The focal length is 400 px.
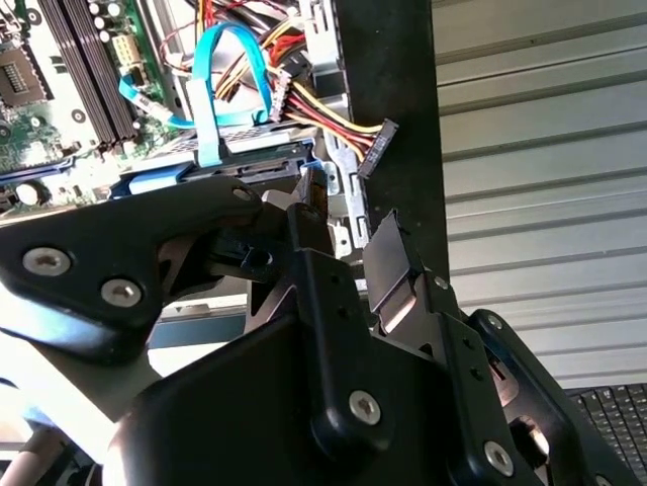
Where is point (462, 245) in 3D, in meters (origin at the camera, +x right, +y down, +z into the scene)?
(0.135, 0.004, 0.384)

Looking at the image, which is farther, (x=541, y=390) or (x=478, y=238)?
(x=478, y=238)

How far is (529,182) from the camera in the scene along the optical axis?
35.0 centimetres

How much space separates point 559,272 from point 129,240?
414 mm

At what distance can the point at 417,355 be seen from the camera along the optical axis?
9.2 centimetres

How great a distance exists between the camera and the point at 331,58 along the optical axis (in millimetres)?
160

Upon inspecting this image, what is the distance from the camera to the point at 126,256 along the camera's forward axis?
0.243 feet

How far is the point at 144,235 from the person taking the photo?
80 mm

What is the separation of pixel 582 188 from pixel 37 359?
40.2cm

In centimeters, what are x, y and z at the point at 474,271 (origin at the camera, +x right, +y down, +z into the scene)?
(15.1, 3.0, 39.6)

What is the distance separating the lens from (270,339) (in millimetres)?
77

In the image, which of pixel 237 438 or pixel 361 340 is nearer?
pixel 237 438

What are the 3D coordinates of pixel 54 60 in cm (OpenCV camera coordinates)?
(-21.0, -14.2, 31.0)

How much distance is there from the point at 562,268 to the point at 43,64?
49.1 centimetres

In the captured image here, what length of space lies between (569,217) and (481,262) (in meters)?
0.09

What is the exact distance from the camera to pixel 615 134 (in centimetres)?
32.5

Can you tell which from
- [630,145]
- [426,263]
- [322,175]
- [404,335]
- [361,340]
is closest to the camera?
[361,340]

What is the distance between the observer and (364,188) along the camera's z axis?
0.18 metres

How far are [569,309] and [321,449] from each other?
43.1 cm

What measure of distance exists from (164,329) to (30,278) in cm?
17.7

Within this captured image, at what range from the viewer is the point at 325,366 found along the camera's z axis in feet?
0.23

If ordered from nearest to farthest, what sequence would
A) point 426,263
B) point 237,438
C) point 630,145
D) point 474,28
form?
1. point 237,438
2. point 426,263
3. point 474,28
4. point 630,145

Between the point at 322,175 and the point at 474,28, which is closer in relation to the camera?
the point at 322,175
